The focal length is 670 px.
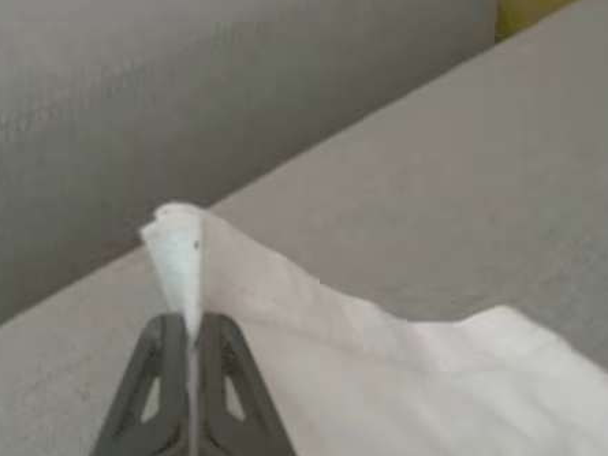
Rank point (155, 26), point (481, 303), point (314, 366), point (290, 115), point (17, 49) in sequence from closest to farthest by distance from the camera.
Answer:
point (314, 366), point (481, 303), point (17, 49), point (155, 26), point (290, 115)

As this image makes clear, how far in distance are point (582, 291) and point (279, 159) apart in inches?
10.02

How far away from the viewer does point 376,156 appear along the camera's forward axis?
27.8 centimetres

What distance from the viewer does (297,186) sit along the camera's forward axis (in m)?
0.265

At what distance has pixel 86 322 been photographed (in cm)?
20.9

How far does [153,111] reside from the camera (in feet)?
1.241

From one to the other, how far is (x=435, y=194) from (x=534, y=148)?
5.1cm

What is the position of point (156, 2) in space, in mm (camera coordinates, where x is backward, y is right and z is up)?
(-393, -87, 133)

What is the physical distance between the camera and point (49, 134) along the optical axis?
34.3 centimetres

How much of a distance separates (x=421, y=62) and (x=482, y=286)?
32.8 cm

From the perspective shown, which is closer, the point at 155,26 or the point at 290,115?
the point at 155,26

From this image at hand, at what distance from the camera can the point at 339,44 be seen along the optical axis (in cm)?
45.7

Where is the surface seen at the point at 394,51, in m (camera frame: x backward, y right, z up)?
(-0.491, 0.060, 0.122)

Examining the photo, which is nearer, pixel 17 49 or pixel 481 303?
pixel 481 303

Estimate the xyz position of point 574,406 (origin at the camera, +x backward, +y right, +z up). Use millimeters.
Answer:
(-172, 65, -44)

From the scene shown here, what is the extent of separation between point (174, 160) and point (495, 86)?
6.93 inches

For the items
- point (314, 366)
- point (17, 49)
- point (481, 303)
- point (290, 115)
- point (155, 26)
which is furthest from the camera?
point (290, 115)

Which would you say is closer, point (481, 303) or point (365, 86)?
point (481, 303)

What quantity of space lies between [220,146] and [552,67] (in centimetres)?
18.2

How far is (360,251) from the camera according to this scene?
0.230 metres

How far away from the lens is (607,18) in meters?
0.389

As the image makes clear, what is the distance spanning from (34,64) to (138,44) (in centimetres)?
6.1

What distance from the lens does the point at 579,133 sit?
0.288 metres
